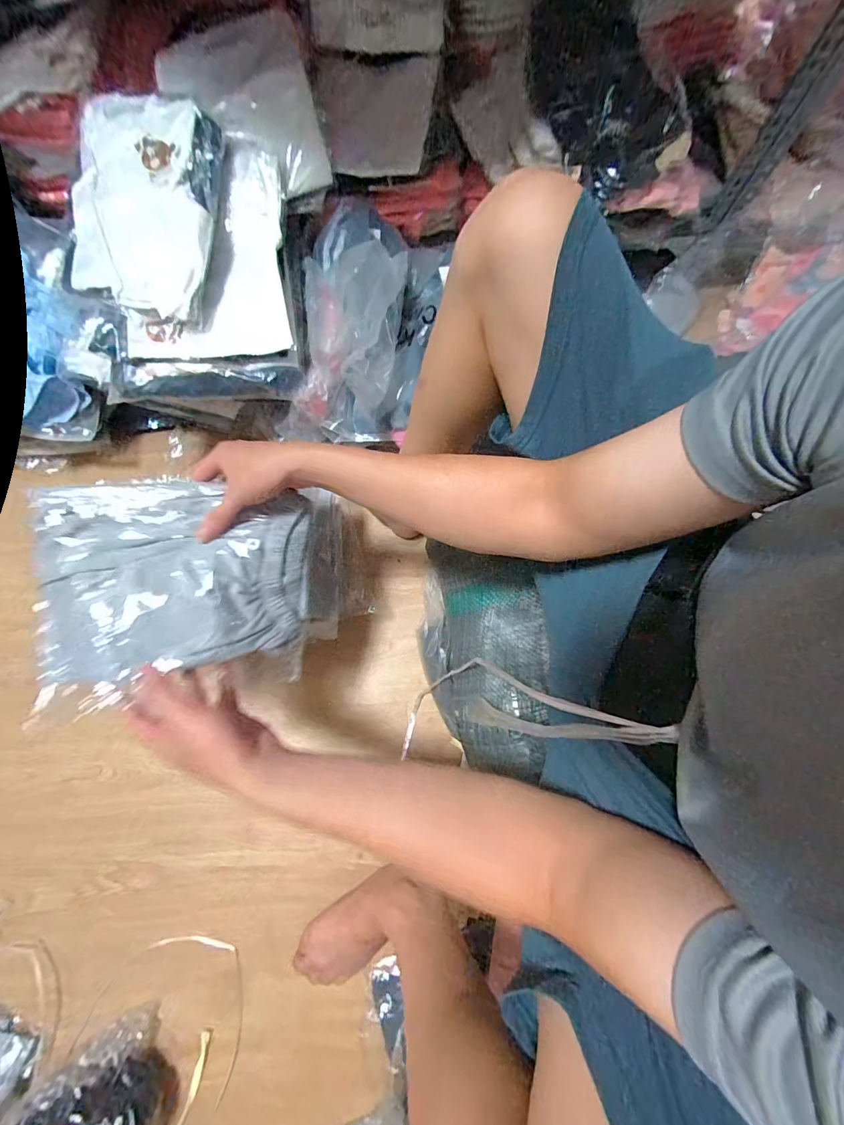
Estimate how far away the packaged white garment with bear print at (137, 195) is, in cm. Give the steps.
Edges: (157, 96), (131, 312)
Physical span ≈ 29.3 cm
Apparent span = sqrt((157 - 131)^2 + (312 - 96)^2) = 218 px
Focal length ≈ 410 px
Depth = focal length * physical span / apparent span = 410 * 29.3 / 218 = 55.1 cm
